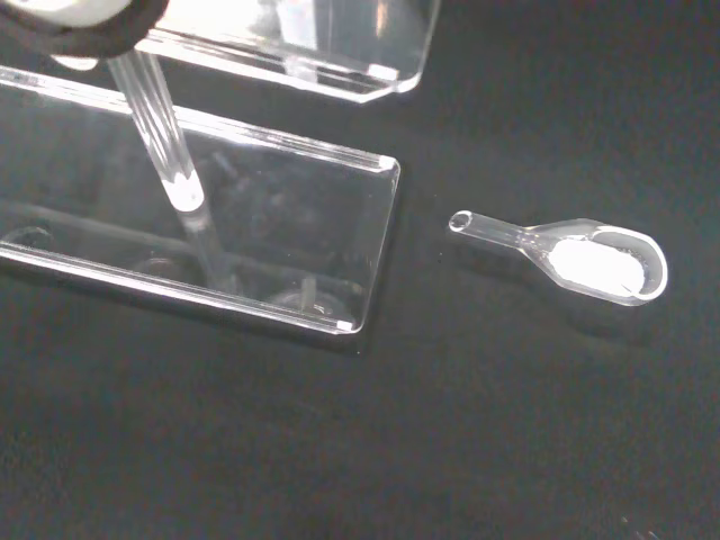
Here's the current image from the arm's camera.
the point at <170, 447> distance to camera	30.2 cm
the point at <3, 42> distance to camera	36.6 cm
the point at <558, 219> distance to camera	35.3 cm
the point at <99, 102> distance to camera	35.7 cm
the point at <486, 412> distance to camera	31.7 cm
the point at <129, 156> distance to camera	34.7 cm
